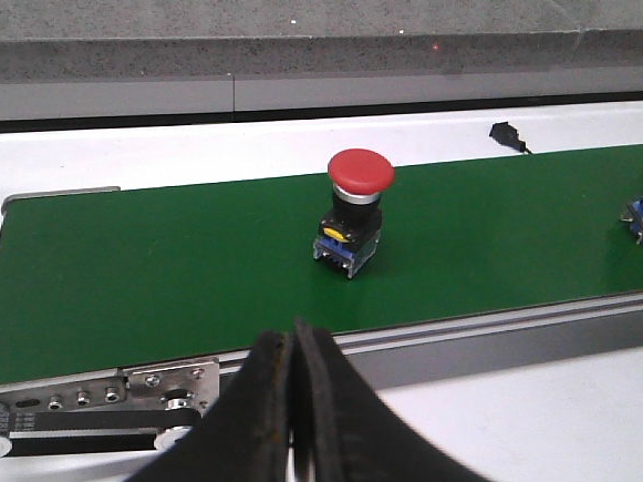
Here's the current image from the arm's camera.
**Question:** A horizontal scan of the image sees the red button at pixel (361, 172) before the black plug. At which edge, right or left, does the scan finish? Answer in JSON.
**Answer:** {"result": "right"}

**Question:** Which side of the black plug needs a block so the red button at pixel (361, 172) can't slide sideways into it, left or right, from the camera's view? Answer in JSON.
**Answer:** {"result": "left"}

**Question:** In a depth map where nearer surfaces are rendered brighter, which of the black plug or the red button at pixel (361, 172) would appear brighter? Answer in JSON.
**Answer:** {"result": "the red button"}

